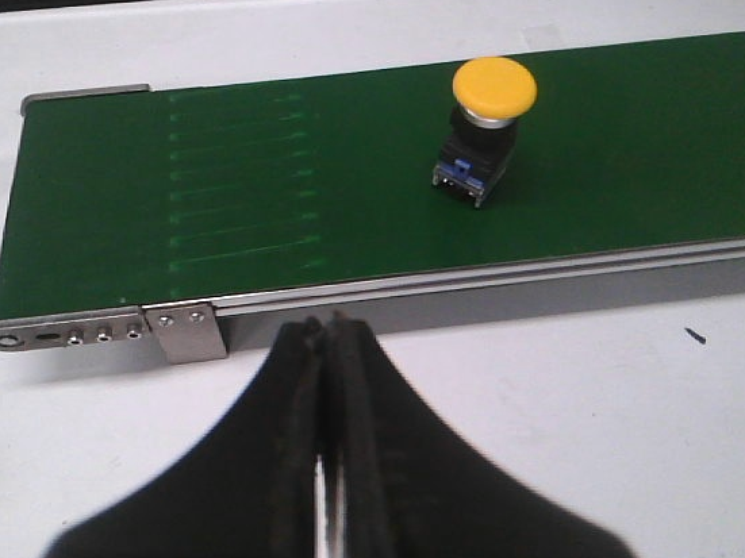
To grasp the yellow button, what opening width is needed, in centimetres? Around 3.7 cm.
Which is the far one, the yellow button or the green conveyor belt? The green conveyor belt.
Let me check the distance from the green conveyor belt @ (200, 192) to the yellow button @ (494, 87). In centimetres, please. Around 16.6 cm.
